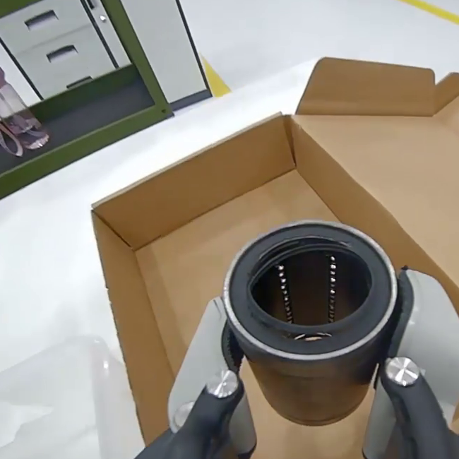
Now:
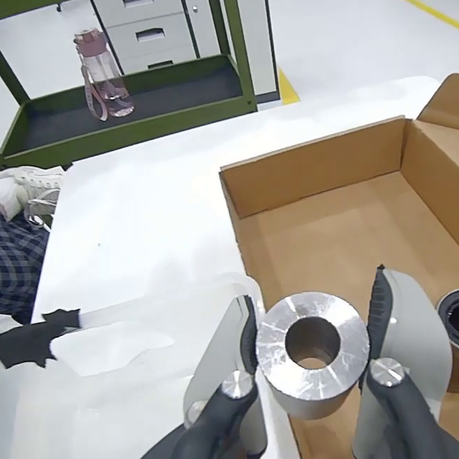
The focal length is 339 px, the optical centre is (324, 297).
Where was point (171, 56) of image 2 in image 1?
[89, 72]
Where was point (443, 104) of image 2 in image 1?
[319, 93]
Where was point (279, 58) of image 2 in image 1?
[202, 53]
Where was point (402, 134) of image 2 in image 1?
[284, 131]
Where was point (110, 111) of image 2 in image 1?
[24, 144]
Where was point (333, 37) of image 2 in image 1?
[258, 22]
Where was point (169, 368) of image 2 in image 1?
[65, 431]
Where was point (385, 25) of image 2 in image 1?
[310, 2]
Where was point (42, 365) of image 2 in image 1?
out of view
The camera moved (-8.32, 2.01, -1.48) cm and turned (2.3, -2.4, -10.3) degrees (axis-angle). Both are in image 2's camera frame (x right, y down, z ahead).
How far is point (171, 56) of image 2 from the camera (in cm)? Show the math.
Same point in image 1: (89, 72)
Lens distortion: too large to triangulate
Estimated depth ≈ 153.5 cm
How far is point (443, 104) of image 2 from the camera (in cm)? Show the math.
Same point in image 1: (319, 93)
Lens distortion: too large to triangulate
Estimated depth ≈ 35.6 cm
